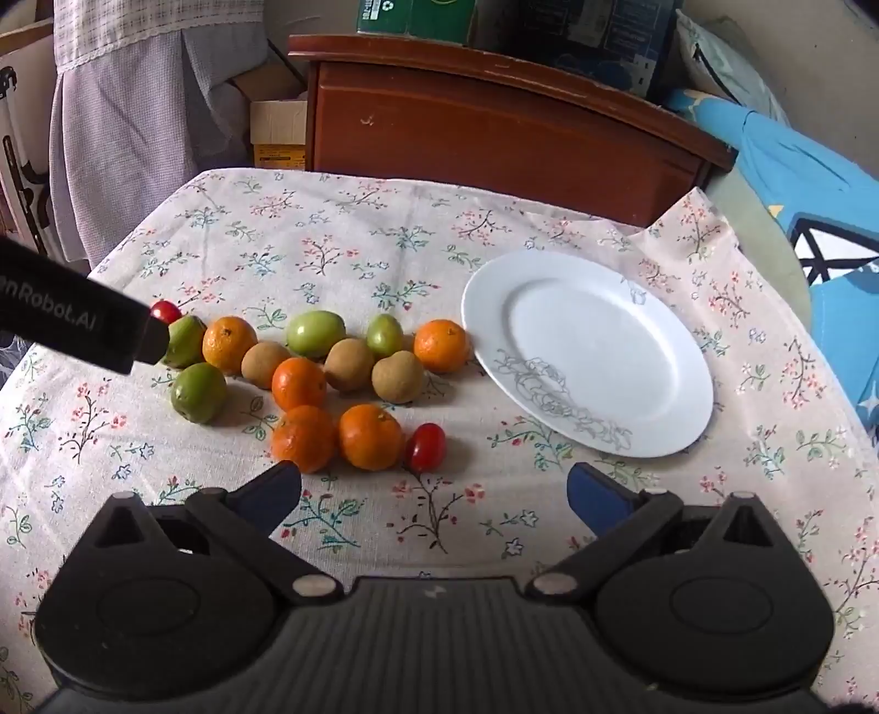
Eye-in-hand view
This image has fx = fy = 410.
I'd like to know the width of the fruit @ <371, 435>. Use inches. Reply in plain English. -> 1.1 inches, roughly.
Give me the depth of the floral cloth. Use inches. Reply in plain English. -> That's 11.7 inches.
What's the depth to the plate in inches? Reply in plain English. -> About 10.5 inches.
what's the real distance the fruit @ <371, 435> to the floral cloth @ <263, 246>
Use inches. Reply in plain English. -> Close to 8.3 inches.
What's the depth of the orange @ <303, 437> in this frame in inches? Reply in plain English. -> The depth is 6.3 inches.
